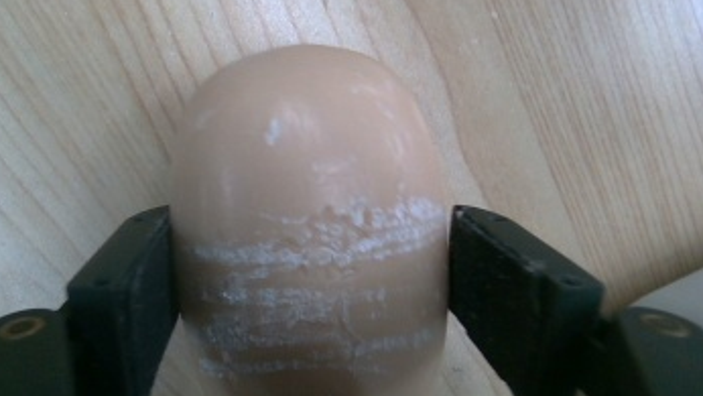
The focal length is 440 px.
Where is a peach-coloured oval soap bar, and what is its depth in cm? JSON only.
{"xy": [309, 195], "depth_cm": 7.2}
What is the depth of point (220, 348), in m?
0.078
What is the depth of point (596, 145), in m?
0.115
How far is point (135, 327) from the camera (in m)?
0.065
